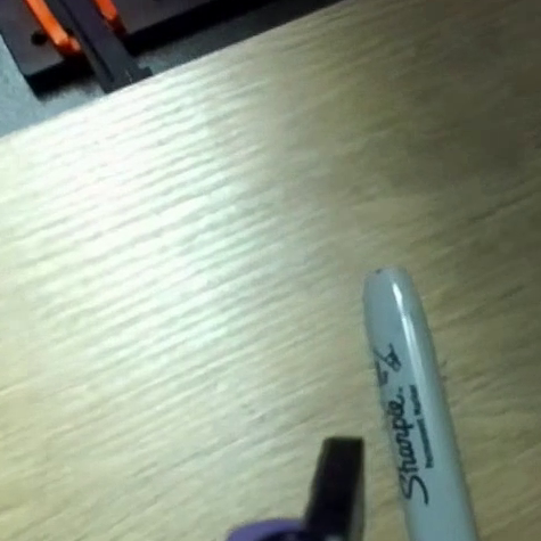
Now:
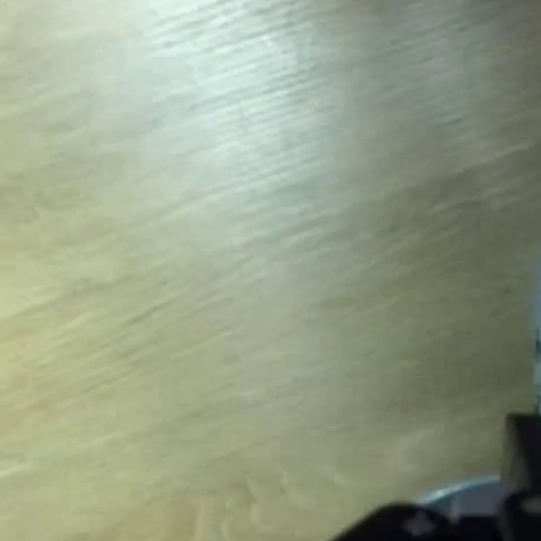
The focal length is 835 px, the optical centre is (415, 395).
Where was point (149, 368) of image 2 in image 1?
out of view
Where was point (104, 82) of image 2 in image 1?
[184, 523]
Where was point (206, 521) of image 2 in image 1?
out of view
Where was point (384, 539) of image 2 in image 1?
on the gripper
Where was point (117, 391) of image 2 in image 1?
out of view
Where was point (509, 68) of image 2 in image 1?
out of view
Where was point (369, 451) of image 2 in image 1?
out of view
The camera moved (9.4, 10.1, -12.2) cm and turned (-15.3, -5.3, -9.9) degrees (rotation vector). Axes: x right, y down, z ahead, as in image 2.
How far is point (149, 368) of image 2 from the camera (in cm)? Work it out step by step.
Same point in image 1: out of view, so can't triangulate
Depth by eye ≈ 39.1 cm
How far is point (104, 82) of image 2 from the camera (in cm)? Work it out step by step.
Same point in image 1: (184, 523)
Lens distortion: small
With the camera's turn undone = (184, 523) rotated by (15.3, 5.3, 9.9) degrees = (266, 265)
Parallax in y = 265 - 82 = 183 px
Pixels from centre = 265 - 395 = -130 px
Depth = (focal length · move down - pixels from centre · move ahead) / parallax = (835 · 10.1 - (-130) · (-12.2)) / 183 = (8433.5 - 1586) / 183 = 6847.5 / 183 = 37.4 cm
